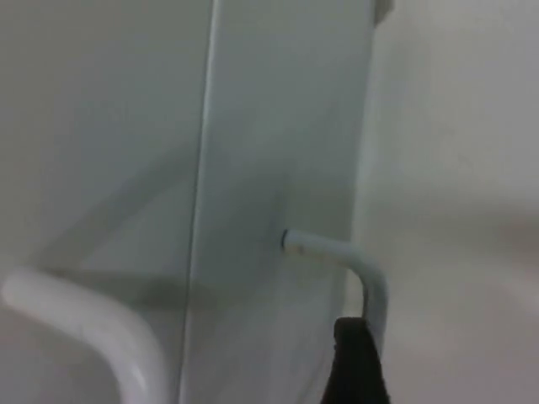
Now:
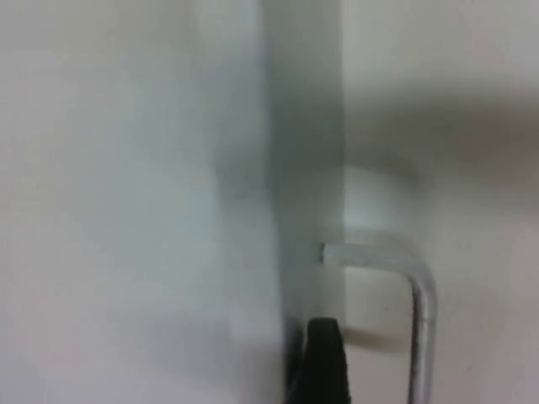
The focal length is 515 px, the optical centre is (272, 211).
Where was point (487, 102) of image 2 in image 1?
out of view
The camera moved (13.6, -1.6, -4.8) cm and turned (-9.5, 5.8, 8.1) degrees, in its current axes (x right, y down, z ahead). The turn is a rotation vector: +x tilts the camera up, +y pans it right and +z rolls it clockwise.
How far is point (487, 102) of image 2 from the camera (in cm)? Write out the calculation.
Same point in image 1: out of view, so can't triangulate
Depth by eye ≈ 13.5 cm
